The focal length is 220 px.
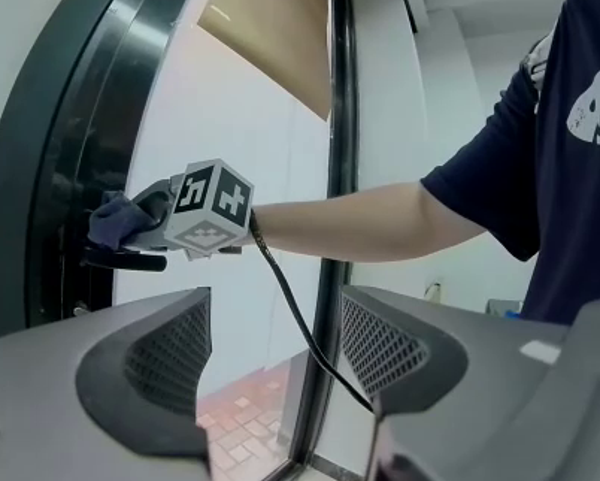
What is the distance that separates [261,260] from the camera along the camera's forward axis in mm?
588

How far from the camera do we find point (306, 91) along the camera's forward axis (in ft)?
2.06

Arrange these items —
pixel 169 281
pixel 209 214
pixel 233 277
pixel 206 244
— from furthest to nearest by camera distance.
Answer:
pixel 233 277, pixel 169 281, pixel 206 244, pixel 209 214

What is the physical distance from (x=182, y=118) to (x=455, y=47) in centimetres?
183.4

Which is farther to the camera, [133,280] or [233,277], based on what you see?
[233,277]

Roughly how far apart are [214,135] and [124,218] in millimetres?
264

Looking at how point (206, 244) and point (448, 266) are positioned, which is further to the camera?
point (448, 266)

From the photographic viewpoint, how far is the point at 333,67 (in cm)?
79.3

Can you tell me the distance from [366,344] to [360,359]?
0.01 m

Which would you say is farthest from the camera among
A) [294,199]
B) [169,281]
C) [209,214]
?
[294,199]

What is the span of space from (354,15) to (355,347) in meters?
1.45

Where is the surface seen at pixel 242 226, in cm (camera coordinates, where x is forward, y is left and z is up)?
(22.6, 5.9, 1.3)

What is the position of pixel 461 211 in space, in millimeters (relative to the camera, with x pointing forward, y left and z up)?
(240, -191, 26)

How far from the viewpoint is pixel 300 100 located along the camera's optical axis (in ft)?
2.00

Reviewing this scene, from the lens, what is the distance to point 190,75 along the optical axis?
32.3 centimetres

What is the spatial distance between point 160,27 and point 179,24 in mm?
53

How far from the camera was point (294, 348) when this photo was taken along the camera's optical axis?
0.80 m

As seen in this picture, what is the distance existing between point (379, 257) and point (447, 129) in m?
1.35

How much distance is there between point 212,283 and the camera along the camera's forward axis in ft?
1.53

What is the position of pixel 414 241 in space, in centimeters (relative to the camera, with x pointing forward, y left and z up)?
(26.8, -13.9, -0.5)

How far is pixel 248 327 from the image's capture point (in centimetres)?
58.4

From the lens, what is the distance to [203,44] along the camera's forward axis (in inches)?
12.68
